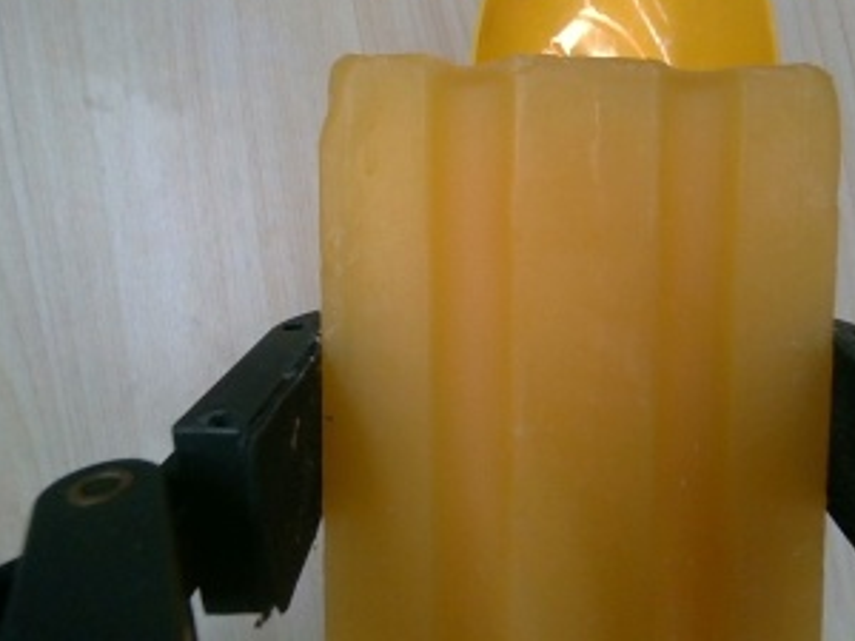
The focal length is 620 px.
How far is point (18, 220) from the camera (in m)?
0.18
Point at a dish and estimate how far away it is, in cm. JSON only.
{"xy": [625, 7], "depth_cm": 16.1}
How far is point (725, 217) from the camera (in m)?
0.08
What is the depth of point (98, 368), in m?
0.18
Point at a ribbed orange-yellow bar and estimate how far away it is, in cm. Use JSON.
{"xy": [582, 329], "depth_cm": 7.5}
